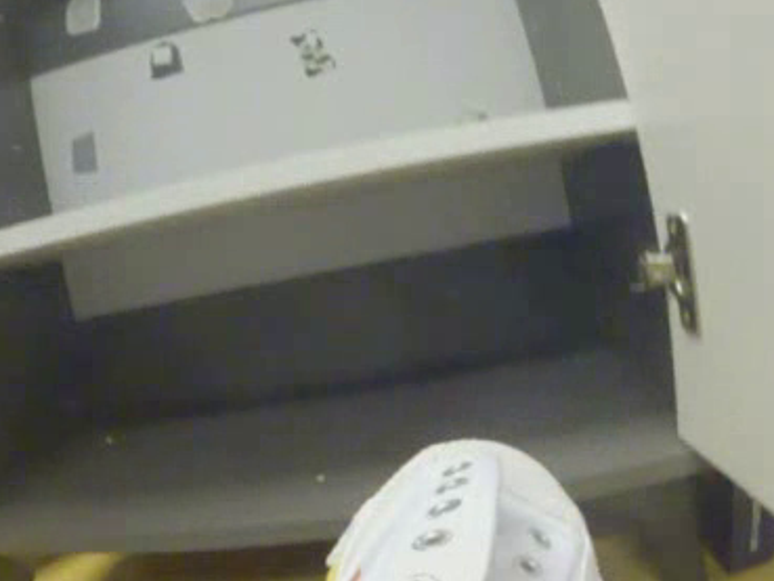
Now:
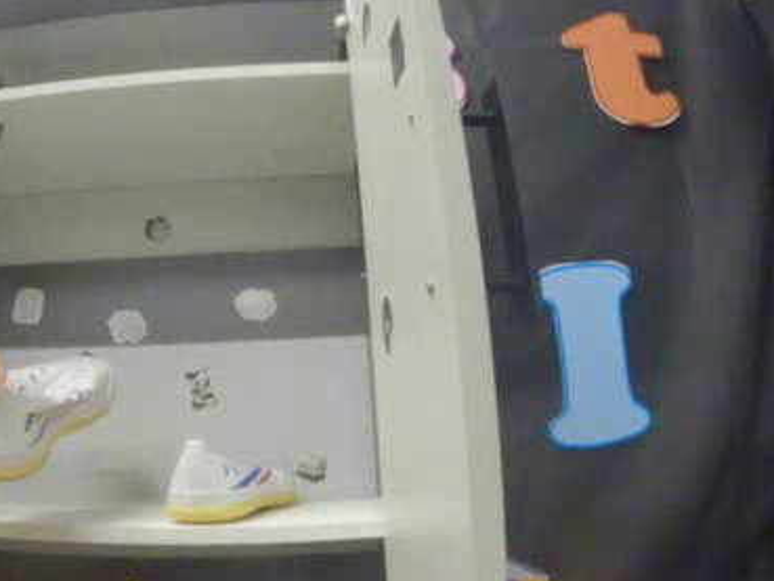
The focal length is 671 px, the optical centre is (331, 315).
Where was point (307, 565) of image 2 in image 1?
[493, 269]
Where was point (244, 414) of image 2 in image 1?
[370, 75]
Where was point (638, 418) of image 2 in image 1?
out of view
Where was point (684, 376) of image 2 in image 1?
out of view
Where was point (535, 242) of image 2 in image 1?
out of view
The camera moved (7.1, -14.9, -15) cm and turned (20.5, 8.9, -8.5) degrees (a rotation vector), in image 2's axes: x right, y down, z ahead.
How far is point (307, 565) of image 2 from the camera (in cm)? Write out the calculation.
Same point in image 1: (493, 269)
Lens distortion: too large to triangulate
Depth by eye: about 72.9 cm
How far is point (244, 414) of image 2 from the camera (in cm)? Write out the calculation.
Same point in image 1: (370, 75)
Lens distortion: too large to triangulate
Depth by eye: about 79.4 cm
